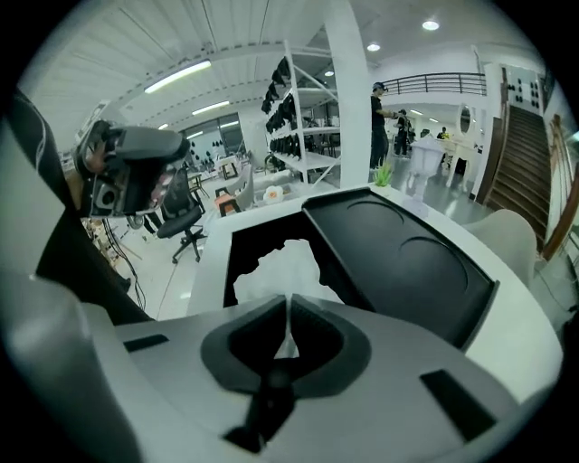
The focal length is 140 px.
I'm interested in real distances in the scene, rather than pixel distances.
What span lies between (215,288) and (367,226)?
245 mm

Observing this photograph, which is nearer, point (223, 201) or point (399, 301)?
point (399, 301)

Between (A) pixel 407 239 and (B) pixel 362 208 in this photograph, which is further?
(B) pixel 362 208

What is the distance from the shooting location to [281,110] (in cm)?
127.2

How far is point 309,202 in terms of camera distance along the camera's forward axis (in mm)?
212

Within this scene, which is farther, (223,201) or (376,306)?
(223,201)

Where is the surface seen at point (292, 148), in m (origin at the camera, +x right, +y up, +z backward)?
(0.041, 0.923, -1.431)

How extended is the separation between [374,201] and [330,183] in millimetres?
2084

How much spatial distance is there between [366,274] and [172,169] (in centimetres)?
24.2

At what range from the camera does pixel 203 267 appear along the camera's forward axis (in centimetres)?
24.2

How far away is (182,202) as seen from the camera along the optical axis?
1.342 meters

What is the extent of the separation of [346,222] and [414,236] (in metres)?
0.086

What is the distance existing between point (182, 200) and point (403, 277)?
186.9 cm

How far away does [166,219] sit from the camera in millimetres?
1325

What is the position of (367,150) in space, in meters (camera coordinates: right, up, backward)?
(0.827, 0.831, -1.208)

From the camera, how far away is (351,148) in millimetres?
1239

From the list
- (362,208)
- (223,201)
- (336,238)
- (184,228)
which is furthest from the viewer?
(184,228)

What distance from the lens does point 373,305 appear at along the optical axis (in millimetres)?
86

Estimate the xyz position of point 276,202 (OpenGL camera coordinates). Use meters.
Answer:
(-0.170, 0.366, -1.803)

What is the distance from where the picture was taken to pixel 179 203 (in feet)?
4.378

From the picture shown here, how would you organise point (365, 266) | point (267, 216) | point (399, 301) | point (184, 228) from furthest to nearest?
point (184, 228), point (267, 216), point (365, 266), point (399, 301)

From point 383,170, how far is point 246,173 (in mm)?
1072

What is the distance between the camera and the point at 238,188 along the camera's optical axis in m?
1.234
